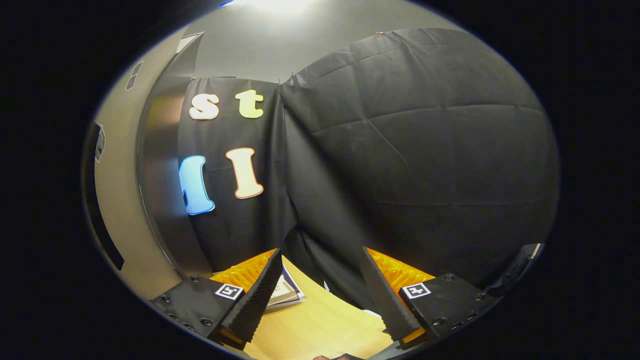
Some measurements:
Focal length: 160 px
Operator: Depth to the point at (x=452, y=194), please.
Robot: The point at (x=452, y=194) is at a depth of 392 mm.
Operator: Next: the point at (x=381, y=157) or the point at (x=267, y=190), which is closer to the camera?
Robot: For the point at (x=381, y=157) versus the point at (x=267, y=190), closer to the camera is the point at (x=381, y=157).
Operator: From this vantage point, how far off is the point at (x=380, y=218)?
Robot: In this image, the depth of the point at (x=380, y=218) is roughly 606 mm.
Operator: Camera-to-point at (x=368, y=180) range?
Robot: In this image, the depth of the point at (x=368, y=180) is roughly 612 mm.
